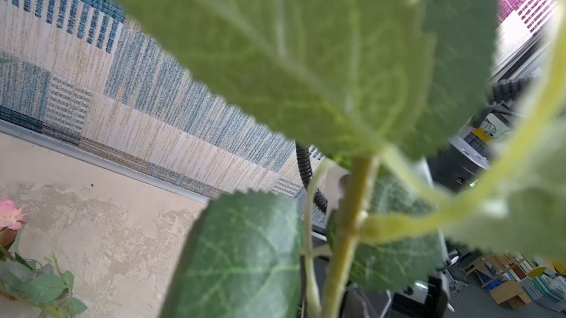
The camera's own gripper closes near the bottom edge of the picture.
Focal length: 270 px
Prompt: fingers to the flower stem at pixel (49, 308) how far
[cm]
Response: Close to 39.5 centimetres.

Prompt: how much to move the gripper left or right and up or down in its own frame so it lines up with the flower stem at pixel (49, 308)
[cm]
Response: Move the gripper 29.4 centimetres to the left and 22.0 centimetres down.

